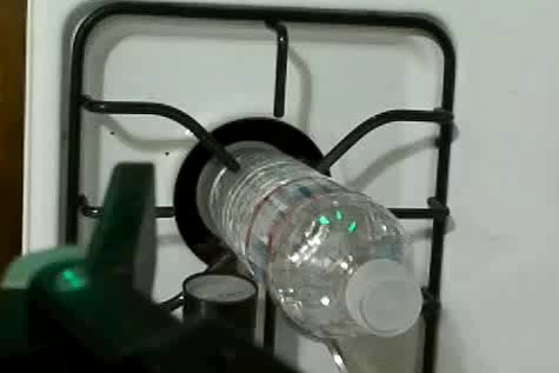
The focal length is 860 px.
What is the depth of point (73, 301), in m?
0.110
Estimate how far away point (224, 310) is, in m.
0.453
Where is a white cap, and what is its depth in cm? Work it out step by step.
Position in the image: (381, 292)
Edges: (355, 271), (413, 323)
Span in pixels = √((413 − 355)² + (323 − 271)²) = 78 px
Actual span ≈ 2.9 cm
Distance = focal length × actual span / span in pixels = 860 × 2.9 / 78 = 32.0 cm
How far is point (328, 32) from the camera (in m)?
0.528
